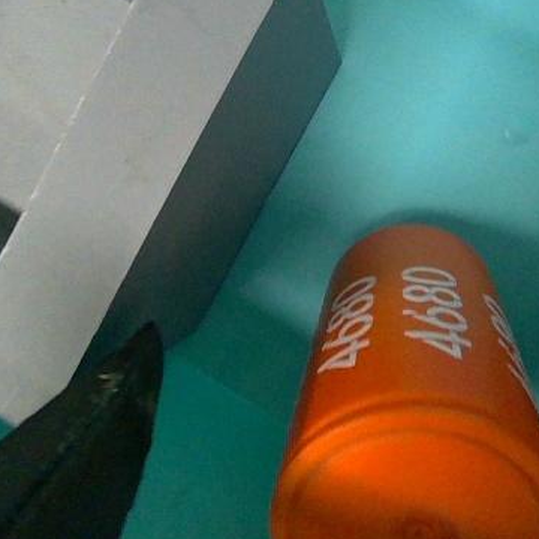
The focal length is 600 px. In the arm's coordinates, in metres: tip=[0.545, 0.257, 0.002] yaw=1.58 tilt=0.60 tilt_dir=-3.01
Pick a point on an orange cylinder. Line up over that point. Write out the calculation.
Orange cylinder: pixel (428, 413)
Going straight down, the gripper lands at: (378, 338)
Error right in the image ≈ 0.007 m
Error up in the image ≈ -0.007 m
Image right, in the arm's axes = (cos(yaw), sin(yaw)) = (cos(1.58), sin(1.58)) = (-0.009, 1.000)
Image up, in the arm's axes = (-sin(yaw), cos(yaw)) = (-1.000, -0.009)
Move = error right * image right + error up * image up = 0.007 * (-0.009, 1.000) + (-0.007) * (-1.000, -0.009) = (0.007, 0.007) m
Goal = tip + move = (0.545, 0.257) + (0.007, 0.007) = (0.552, 0.264) m
Distance to move = sqrt(0.007^2 + 0.007^2) = 0.010 m
Already lined up (within 0.02 m)? 0.010 < 0.02, so yes
